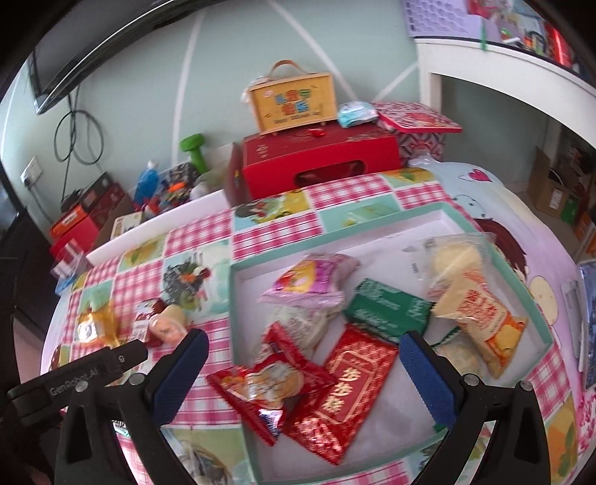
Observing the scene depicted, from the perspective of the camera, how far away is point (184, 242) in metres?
0.33

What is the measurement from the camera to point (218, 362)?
213 millimetres

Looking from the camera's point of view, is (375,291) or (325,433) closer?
(325,433)

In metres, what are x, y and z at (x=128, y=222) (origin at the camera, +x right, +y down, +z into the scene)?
(-0.456, -0.108, 0.469)

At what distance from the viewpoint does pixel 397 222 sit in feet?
0.88

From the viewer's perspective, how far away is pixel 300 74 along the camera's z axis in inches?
17.45

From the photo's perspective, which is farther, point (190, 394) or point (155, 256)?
point (155, 256)

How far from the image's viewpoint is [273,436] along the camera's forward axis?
0.465ft

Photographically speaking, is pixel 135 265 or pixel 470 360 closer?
pixel 470 360

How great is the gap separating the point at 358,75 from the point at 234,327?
0.70 metres

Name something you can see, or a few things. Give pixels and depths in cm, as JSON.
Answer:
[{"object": "shallow teal box", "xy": [495, 254], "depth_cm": 18.9}, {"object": "red gift box", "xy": [317, 160], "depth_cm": 41.8}, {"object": "yellow handled case", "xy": [294, 101], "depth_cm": 44.8}]

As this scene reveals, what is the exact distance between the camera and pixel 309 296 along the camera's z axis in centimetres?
17.4

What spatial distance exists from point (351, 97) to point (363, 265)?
571 mm

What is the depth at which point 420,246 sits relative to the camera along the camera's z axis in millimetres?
254

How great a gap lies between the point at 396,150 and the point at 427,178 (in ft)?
0.46

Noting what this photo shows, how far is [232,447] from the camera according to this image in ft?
0.50

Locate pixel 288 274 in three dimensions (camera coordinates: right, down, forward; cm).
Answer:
(-1.1, 1.0, 18.9)

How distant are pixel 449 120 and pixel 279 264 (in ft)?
1.87
